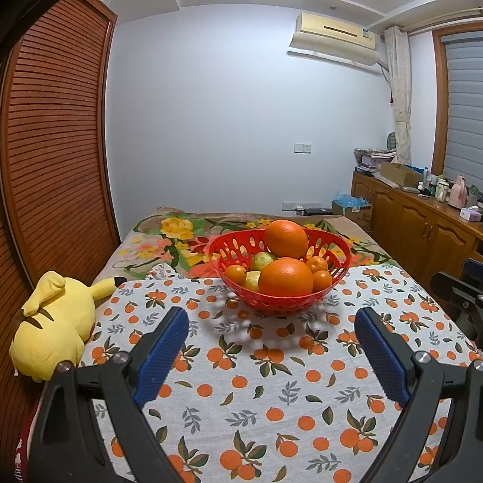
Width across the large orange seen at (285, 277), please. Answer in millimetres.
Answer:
About 78 millimetres.
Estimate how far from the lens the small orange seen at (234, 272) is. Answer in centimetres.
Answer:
The camera is 36.7 centimetres from the small orange seen at (234, 272).
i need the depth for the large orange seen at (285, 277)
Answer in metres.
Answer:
The large orange seen at (285, 277) sits about 0.324 metres away.
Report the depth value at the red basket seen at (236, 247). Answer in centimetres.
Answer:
I'd estimate 46.8 centimetres.
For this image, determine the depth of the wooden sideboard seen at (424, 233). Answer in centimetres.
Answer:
The wooden sideboard seen at (424, 233) sits about 136.6 centimetres away.
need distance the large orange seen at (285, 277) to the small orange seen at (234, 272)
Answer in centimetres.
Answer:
Best guess: 9.2 centimetres.
